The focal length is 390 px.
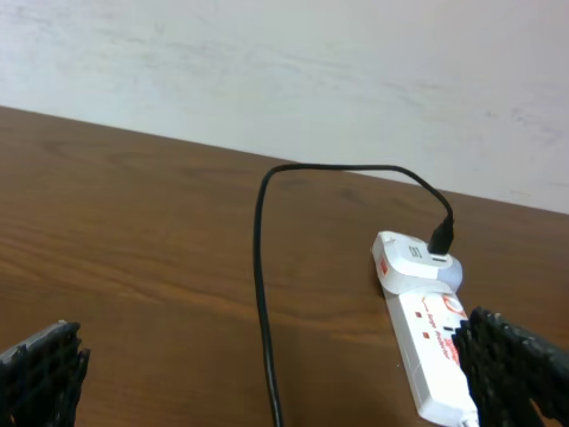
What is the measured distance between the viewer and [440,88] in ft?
1.85

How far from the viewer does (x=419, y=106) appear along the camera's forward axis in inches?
22.78

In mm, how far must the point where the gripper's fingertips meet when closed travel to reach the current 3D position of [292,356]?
214

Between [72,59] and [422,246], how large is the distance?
555mm

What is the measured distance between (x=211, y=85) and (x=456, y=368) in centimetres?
47.9

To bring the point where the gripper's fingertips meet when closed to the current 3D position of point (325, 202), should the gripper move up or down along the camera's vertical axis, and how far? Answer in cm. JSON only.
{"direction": "up", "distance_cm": 4.9}

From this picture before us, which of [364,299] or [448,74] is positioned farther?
[448,74]

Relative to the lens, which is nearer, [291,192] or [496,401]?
[496,401]

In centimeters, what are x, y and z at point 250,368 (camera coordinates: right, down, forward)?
(-2.5, 11.2, 27.9)

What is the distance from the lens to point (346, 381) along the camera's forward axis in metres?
0.29

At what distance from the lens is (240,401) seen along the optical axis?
256mm

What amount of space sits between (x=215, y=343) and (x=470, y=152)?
0.50 m

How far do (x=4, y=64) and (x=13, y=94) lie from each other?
0.04 meters

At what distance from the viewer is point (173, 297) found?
32.3 cm

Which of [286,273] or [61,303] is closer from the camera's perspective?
[61,303]

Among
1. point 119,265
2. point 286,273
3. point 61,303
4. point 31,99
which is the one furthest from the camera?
point 31,99

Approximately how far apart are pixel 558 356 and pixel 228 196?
0.43 metres

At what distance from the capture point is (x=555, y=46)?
533mm

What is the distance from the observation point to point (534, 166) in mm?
619

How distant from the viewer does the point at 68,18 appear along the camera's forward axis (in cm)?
53.0

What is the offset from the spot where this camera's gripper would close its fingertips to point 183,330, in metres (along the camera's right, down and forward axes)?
(-0.073, 0.057, 0.201)

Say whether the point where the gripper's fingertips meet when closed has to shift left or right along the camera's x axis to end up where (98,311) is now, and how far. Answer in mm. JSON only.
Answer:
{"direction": "left", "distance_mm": 141}

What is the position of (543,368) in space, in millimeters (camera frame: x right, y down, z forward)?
(47, 28, 72)

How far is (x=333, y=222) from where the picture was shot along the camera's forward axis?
0.48 m

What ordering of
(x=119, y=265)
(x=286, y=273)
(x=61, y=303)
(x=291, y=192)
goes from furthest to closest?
1. (x=291, y=192)
2. (x=286, y=273)
3. (x=119, y=265)
4. (x=61, y=303)

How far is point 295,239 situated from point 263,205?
0.07 metres

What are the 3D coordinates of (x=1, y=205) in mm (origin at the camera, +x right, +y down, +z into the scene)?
(-299, -8, 386)
